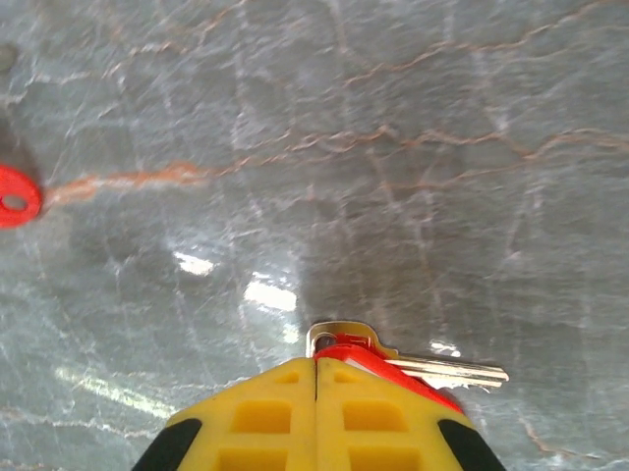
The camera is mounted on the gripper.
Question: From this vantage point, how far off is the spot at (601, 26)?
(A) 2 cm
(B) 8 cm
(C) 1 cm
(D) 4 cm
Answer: (B)

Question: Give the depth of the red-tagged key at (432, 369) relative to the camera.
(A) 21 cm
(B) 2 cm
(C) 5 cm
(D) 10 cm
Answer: (D)

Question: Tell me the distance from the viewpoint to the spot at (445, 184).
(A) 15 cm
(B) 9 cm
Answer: (B)

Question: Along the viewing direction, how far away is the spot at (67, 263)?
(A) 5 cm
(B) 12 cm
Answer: (B)

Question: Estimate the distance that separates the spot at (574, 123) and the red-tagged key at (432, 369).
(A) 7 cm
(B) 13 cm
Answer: (A)

